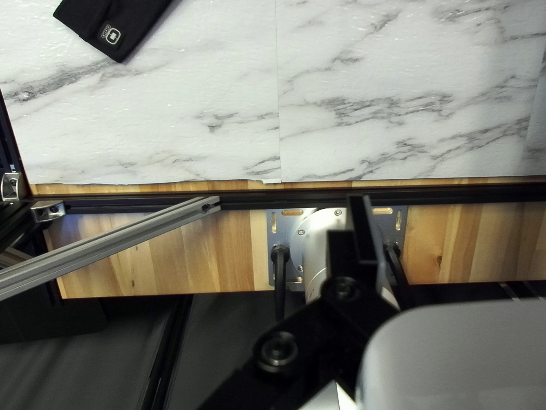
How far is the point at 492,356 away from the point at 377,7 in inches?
18.14

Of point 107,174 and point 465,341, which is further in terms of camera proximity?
point 107,174

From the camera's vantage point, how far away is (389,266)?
548 millimetres

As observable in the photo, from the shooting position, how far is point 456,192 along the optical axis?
1.771 ft

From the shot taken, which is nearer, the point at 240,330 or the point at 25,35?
the point at 25,35

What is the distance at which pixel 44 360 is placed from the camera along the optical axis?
0.945 meters

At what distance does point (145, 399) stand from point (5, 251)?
1.572 feet

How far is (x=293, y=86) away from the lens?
492 mm

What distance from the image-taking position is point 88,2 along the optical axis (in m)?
0.455

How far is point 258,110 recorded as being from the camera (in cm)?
50.5

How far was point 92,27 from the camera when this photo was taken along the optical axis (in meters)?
0.462

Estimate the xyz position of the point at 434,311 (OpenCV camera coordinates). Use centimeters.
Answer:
(3.0, 1.9, 7.7)

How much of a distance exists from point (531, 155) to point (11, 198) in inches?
25.37

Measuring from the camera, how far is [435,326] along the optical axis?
74 mm

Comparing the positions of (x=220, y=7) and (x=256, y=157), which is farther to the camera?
(x=256, y=157)

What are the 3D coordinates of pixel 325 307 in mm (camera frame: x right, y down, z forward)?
(13, 25, 103)

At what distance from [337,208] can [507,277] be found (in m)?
0.288

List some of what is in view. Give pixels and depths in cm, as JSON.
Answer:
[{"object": "sleeve", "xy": [118, 25], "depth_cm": 46.3}]
